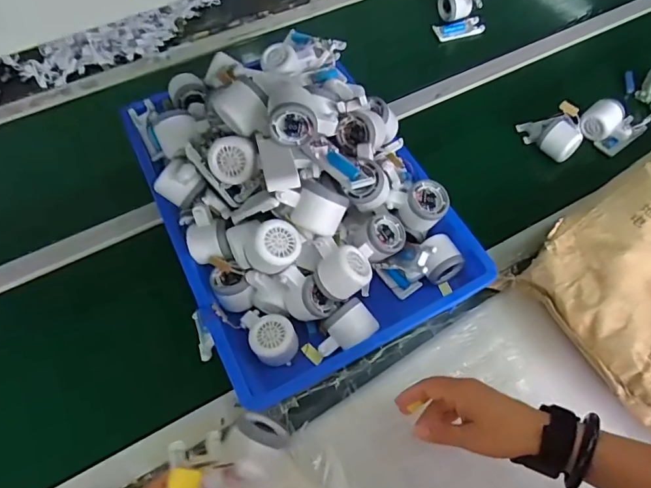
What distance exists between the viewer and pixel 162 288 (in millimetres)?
807

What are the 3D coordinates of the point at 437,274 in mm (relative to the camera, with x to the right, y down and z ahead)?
(162, 45, 605)

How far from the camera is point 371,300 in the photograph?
600mm

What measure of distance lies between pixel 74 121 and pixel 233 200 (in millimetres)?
494

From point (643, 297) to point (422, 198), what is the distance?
0.31m

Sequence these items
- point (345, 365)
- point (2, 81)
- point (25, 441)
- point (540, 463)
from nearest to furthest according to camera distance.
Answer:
point (540, 463), point (345, 365), point (25, 441), point (2, 81)

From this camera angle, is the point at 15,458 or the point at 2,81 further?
the point at 2,81

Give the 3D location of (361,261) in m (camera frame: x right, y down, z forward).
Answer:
(0.048, 0.023, 0.551)

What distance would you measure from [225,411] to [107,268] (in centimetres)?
34.0

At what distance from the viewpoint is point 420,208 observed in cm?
57.1

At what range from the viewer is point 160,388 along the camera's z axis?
0.77 m

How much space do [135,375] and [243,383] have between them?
0.32 m

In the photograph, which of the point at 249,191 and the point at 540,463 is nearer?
the point at 540,463

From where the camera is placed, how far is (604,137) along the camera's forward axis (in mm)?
706

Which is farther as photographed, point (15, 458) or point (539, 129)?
point (539, 129)

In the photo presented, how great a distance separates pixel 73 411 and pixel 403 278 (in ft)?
1.74

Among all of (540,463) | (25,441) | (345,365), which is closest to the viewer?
(540,463)

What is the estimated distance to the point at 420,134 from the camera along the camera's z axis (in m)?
0.70

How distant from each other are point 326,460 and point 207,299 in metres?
0.25

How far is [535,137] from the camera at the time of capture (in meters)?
0.73

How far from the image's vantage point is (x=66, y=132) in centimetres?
91.3

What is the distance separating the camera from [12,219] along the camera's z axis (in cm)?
88.9

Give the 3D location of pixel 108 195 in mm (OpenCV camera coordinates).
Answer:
(-450, -100, 979)
